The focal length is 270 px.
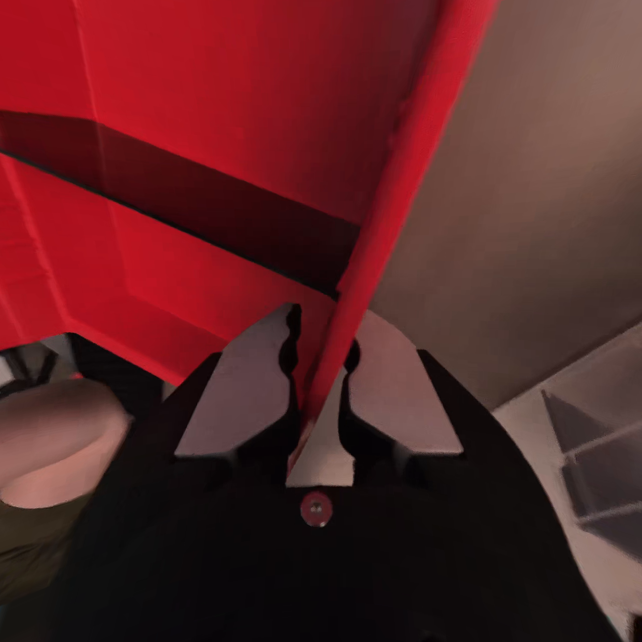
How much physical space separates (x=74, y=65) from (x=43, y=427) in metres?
0.335

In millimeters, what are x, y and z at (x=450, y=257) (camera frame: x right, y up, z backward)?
(67, 33, -139)

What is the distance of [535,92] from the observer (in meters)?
0.100

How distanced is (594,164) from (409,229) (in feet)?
0.231

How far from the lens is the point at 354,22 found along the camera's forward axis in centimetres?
10.6

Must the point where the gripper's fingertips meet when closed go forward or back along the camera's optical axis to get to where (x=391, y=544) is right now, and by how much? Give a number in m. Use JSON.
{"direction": "back", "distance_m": 0.100}

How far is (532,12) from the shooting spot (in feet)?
0.299

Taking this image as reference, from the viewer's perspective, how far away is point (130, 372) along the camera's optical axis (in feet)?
1.009

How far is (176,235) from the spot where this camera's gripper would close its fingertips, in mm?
120

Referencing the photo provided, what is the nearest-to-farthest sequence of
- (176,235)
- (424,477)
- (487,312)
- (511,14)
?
(424,477) → (511,14) → (487,312) → (176,235)

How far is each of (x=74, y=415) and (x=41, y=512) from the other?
0.118 metres

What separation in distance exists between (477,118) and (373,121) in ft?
0.138

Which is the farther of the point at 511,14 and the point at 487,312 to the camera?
the point at 487,312

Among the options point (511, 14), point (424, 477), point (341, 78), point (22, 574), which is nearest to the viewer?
point (424, 477)

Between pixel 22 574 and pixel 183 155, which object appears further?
pixel 22 574

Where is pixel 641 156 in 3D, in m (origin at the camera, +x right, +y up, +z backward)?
(0.117, 0.060, -0.098)

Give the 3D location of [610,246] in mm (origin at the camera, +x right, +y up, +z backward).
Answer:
(122, 31, -114)

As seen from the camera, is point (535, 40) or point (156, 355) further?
point (156, 355)

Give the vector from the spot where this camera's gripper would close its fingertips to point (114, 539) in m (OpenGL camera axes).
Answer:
(-0.037, -0.047, 0.096)

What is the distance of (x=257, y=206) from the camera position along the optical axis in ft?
0.422

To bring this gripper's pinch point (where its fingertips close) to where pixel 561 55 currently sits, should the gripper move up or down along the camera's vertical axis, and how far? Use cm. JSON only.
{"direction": "up", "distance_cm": 8.5}

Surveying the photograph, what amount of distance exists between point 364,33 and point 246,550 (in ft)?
0.546

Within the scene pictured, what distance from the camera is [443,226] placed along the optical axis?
0.133 metres

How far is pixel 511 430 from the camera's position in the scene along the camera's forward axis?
177mm

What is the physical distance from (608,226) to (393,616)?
6.01 inches

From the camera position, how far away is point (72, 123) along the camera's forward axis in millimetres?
148

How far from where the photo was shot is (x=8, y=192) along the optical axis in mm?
149
